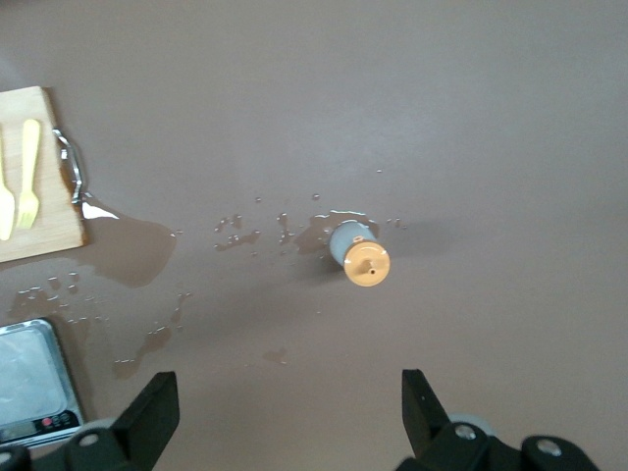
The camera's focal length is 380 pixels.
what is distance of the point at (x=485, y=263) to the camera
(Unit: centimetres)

The point at (x=485, y=263) sits about 60.8 centimetres away.

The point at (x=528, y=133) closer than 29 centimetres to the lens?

no

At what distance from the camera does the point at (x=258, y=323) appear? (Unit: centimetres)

Estimated at 61.3 centimetres.

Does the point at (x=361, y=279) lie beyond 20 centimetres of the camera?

yes

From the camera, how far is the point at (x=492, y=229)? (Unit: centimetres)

Close to 60.1 centimetres.

